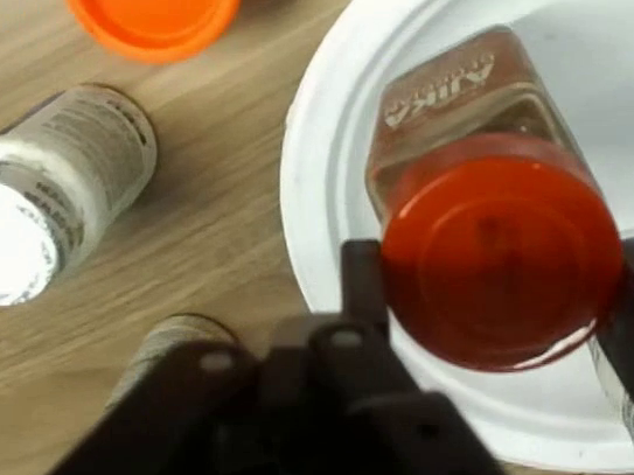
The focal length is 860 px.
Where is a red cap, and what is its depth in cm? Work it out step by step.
Location: (506, 238)
Endpoints: (384, 263), (622, 263)
Size in the image = 622 - 384 = 238 px
Physical size ≈ 4.2 cm
Depth = focal length · physical size / size in the image = 860 · 4.2 / 238 = 15.2 cm
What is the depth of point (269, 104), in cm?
30.0
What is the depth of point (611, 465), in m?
0.318
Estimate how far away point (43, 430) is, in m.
0.368
